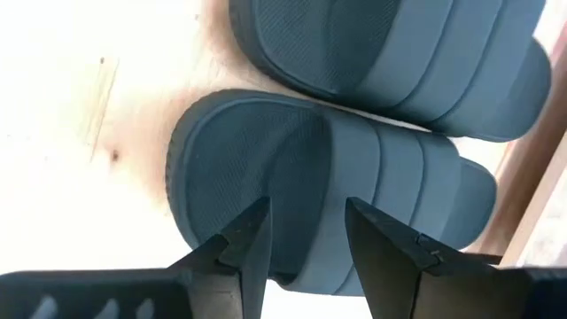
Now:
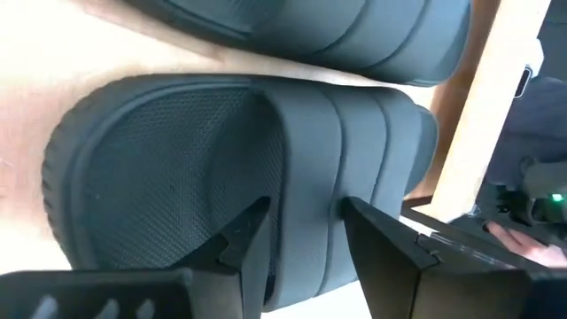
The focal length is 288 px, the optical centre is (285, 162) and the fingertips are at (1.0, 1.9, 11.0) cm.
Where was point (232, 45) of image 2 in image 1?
[319, 98]
